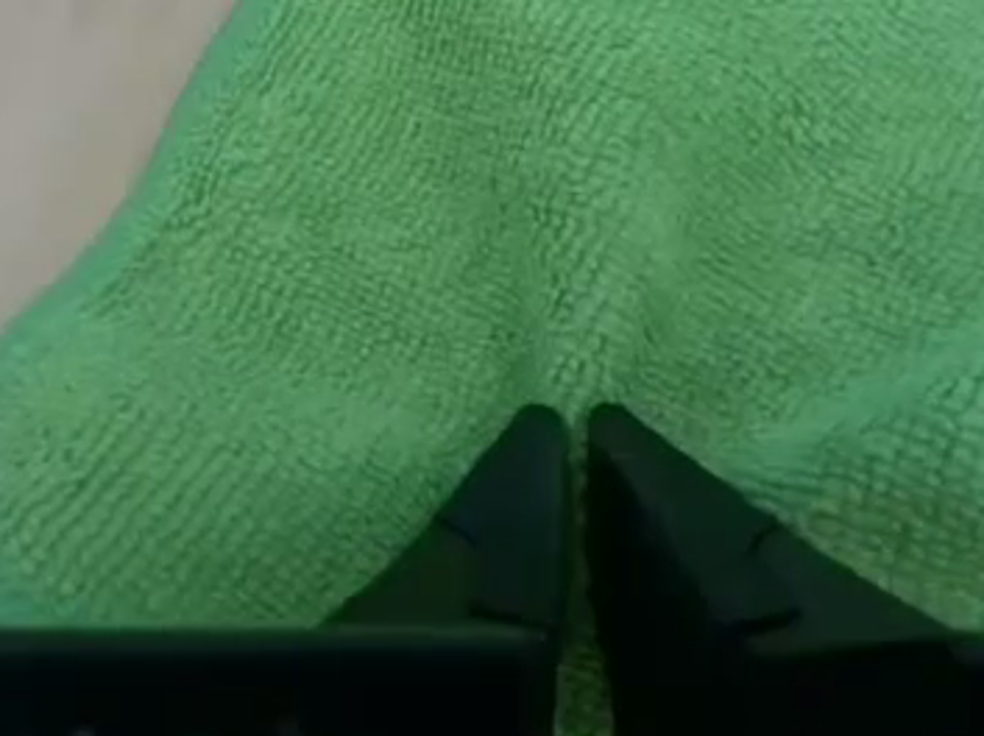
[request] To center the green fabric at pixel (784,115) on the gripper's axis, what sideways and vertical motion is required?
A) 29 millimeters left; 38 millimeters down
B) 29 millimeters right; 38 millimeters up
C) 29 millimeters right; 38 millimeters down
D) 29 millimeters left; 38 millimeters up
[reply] B
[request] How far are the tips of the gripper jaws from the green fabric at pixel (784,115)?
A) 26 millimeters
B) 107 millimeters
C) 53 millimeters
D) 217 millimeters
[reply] C
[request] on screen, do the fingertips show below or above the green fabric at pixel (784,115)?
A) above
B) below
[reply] B
